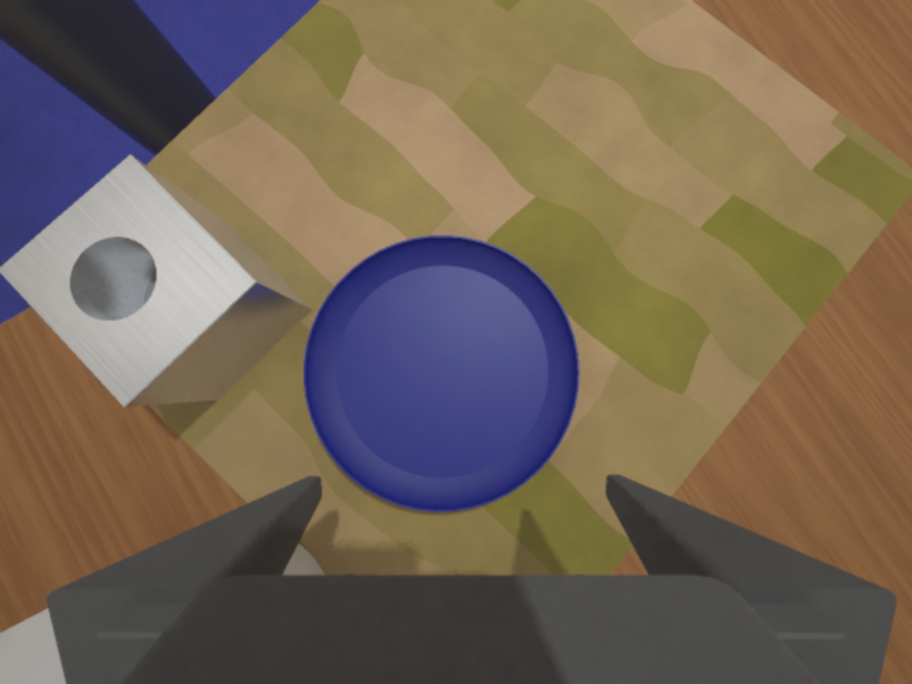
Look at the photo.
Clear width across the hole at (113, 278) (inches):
1.4 in
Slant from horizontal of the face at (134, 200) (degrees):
0 deg
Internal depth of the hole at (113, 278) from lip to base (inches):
1.4 in
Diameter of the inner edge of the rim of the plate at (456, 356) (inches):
5.7 in
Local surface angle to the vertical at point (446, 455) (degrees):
90 deg
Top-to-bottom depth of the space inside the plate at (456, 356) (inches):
0.5 in
